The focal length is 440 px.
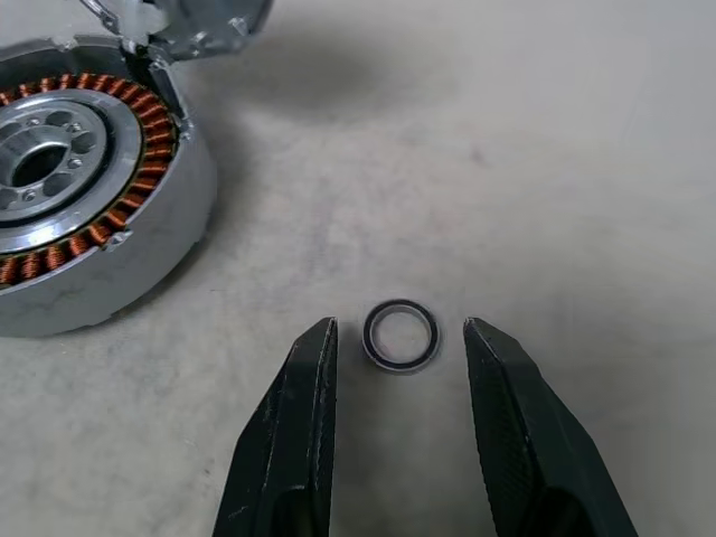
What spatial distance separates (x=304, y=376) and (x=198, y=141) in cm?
7.7

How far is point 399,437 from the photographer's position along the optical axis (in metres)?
0.101

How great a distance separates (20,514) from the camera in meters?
0.098

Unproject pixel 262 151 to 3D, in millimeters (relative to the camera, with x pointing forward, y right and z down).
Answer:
(147, -30, -39)

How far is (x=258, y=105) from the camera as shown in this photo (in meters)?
0.157

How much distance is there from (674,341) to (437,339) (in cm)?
5.8

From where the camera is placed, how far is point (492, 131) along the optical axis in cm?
14.7

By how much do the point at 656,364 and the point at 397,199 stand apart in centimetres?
8.0

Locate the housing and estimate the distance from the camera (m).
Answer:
(78, 191), 0.111 m

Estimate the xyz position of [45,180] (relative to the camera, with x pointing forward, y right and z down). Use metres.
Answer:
(0.111, -0.078, -0.022)

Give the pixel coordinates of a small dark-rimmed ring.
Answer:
(398, 335)

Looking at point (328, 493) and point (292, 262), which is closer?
point (328, 493)

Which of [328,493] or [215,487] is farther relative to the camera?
[215,487]

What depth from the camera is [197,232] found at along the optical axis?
12.3 cm

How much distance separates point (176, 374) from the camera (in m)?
0.113

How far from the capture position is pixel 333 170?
0.142 m

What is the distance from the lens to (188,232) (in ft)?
0.392
